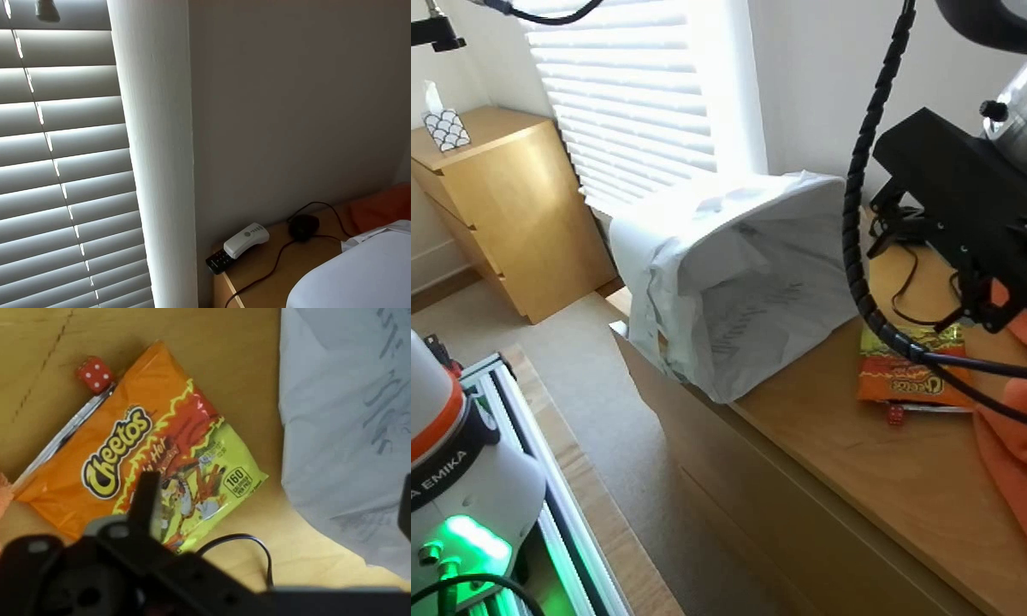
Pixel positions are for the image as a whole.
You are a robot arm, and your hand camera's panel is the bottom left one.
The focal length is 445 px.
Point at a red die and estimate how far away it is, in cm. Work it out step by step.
Location: (95, 374)
Edge pixels: (84, 362), (107, 388)
Size in pixels = √((107 − 84)² + (388 − 362)²) = 35 px
Real size ≈ 1.9 cm
Distance = focal length × real size ÷ size in pixels = 445 × 1.9 ÷ 35 = 24.2 cm
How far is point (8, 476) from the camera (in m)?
0.251
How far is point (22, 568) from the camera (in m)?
0.098
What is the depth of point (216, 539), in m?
0.296
